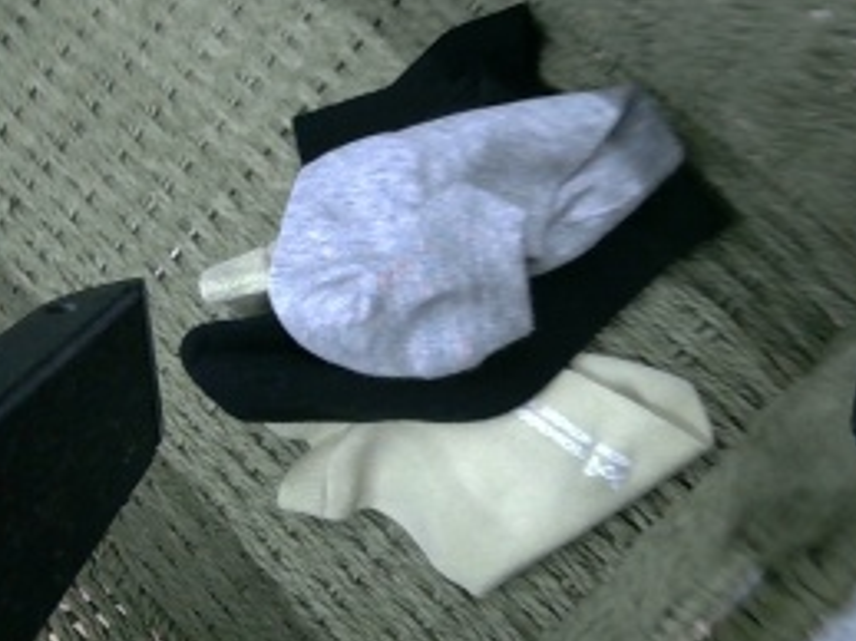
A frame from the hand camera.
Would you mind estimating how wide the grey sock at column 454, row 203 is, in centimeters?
Approx. 6.0 centimeters.
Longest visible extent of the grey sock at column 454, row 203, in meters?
Approx. 0.110 meters.
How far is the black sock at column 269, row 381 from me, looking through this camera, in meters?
Approx. 0.196 meters.
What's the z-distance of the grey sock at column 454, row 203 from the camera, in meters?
Approx. 0.181 meters.
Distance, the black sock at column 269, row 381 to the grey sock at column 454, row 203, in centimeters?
Approx. 7.0 centimeters.
